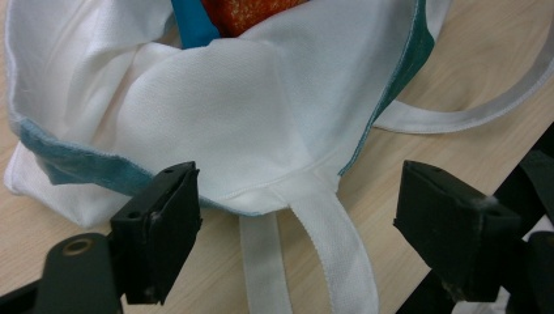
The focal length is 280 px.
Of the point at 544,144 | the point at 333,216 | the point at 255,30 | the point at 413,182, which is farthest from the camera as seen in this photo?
the point at 544,144

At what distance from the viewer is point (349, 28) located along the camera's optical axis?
0.536ft

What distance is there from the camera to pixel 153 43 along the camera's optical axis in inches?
6.00

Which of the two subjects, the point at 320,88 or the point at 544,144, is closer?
the point at 320,88

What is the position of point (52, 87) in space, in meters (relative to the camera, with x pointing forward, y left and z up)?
(0.133, 0.106, 0.033)

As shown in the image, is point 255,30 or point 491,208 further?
point 255,30

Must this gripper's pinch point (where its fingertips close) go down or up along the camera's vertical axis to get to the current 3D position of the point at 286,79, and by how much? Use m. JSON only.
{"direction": "up", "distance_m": 0.051}

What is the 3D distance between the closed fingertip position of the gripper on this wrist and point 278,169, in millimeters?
51

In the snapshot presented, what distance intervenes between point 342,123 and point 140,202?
0.411 ft

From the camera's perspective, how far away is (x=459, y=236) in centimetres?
6.9

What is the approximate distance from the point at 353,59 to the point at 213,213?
0.124m

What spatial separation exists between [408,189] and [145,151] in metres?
0.127

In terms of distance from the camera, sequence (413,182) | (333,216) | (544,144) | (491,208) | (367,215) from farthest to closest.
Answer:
(544,144), (367,215), (333,216), (413,182), (491,208)

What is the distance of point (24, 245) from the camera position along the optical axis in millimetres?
159

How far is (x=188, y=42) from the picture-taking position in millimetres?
156

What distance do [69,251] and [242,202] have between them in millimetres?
86

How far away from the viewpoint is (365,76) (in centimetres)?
16.9

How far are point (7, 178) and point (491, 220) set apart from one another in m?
0.210

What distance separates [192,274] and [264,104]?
4.06 inches

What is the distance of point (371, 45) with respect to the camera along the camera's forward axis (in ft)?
0.553

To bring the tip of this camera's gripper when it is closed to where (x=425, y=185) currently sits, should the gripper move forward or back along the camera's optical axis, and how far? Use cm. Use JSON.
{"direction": "back", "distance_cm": 3.3}

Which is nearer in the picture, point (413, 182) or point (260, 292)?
point (413, 182)

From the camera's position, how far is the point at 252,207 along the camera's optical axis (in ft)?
0.444

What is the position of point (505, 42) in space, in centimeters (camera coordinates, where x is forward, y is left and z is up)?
(24.1, -19.5, 9.8)

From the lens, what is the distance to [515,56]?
0.770 ft

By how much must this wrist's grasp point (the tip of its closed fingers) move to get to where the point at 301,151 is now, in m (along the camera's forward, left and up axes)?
(0.053, -0.005, 0.011)

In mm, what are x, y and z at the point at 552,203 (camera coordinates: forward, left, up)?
(201, -196, -33)
